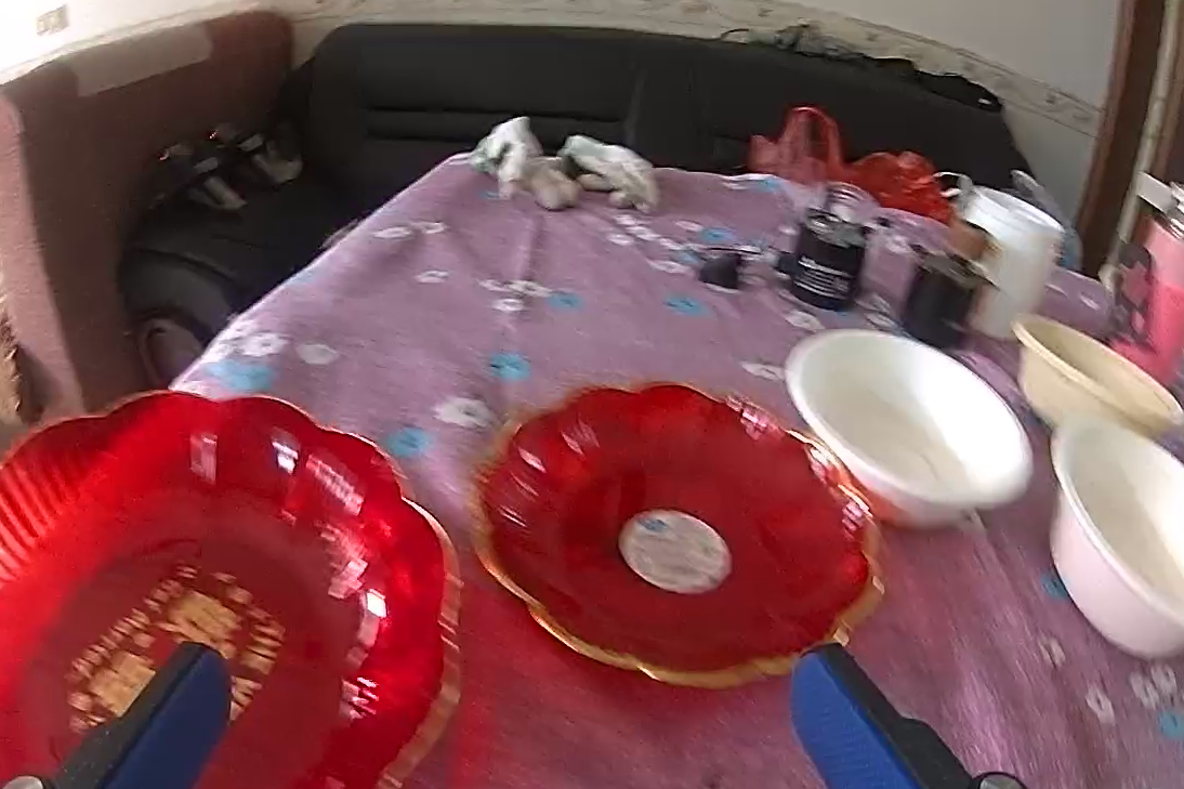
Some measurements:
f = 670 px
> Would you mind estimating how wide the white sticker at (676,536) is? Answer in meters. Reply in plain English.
The physical width of the white sticker at (676,536) comes out to 0.048 meters.
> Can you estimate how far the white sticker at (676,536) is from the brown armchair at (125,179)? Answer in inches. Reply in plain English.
The direct distance between the brown armchair at (125,179) and the white sticker at (676,536) works out to 51.7 inches.
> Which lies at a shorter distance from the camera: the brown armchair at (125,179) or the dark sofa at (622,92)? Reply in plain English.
Of the brown armchair at (125,179) and the dark sofa at (622,92), the shallower in depth is the brown armchair.
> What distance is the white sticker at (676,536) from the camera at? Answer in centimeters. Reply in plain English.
From the viewpoint of this photo, the white sticker at (676,536) is 27.5 centimeters away.
